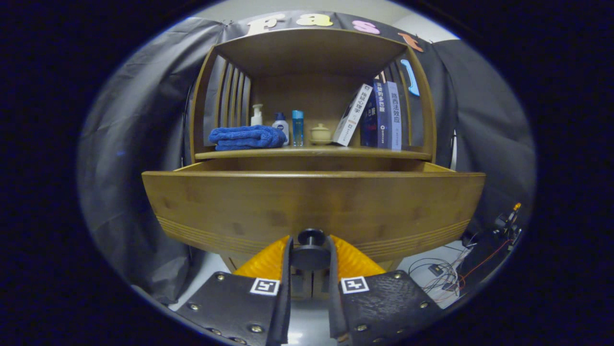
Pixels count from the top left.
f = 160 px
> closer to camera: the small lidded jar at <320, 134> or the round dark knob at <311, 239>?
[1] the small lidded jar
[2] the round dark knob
2
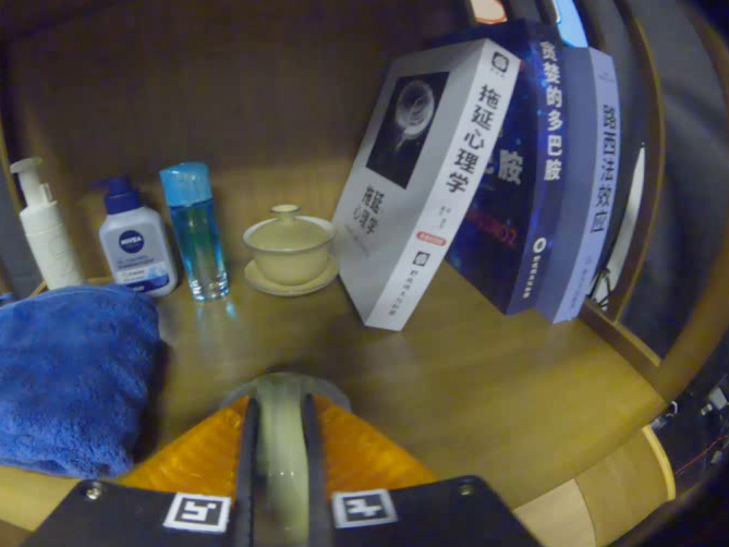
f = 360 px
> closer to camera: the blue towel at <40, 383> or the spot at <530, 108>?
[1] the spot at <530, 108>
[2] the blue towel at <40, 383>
2
